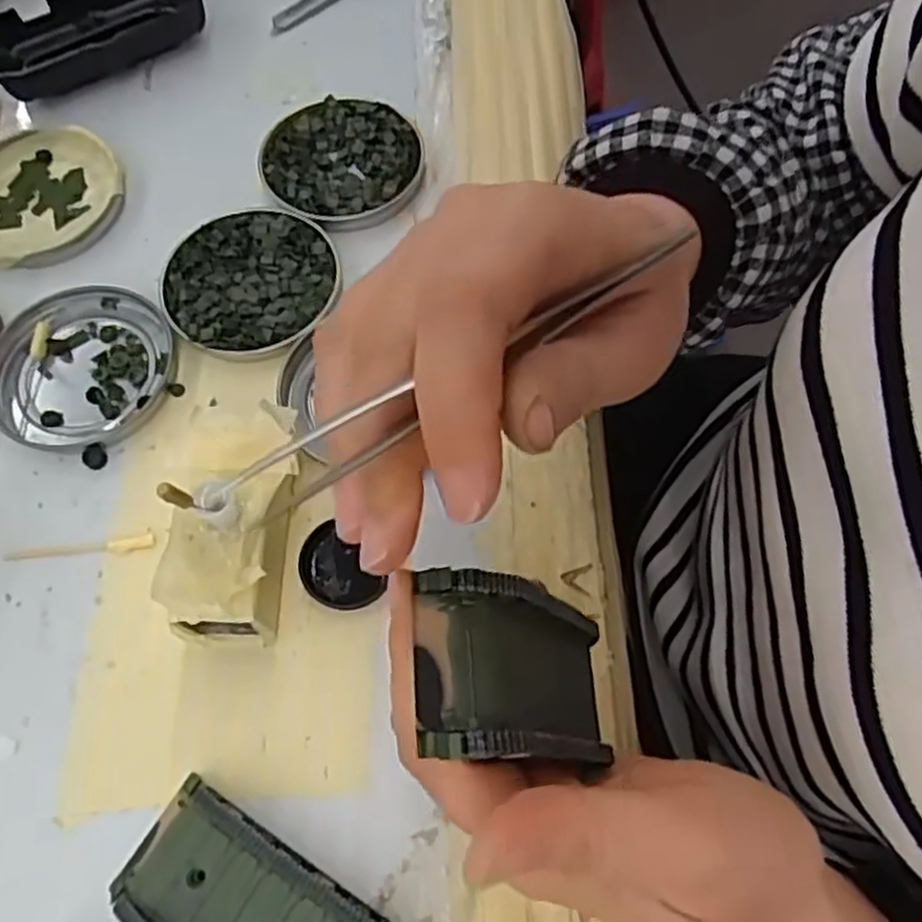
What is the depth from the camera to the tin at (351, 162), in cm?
38.1
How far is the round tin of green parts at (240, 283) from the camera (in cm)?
35.2
